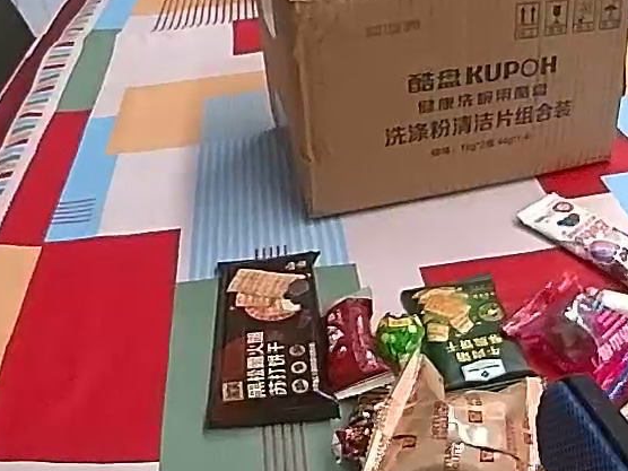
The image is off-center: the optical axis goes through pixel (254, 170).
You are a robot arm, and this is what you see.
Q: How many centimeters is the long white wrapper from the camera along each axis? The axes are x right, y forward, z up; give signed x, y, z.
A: 22.0, 38.1, -4.0
